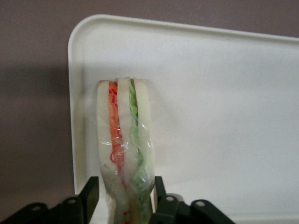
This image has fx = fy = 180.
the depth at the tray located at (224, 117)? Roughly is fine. 0.23 m.
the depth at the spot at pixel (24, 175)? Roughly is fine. 0.22 m.
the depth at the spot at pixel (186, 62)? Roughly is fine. 0.20 m.
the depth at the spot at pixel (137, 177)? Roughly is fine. 0.14 m.
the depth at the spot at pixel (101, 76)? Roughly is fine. 0.19 m.
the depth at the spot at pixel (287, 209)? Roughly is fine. 0.29 m.
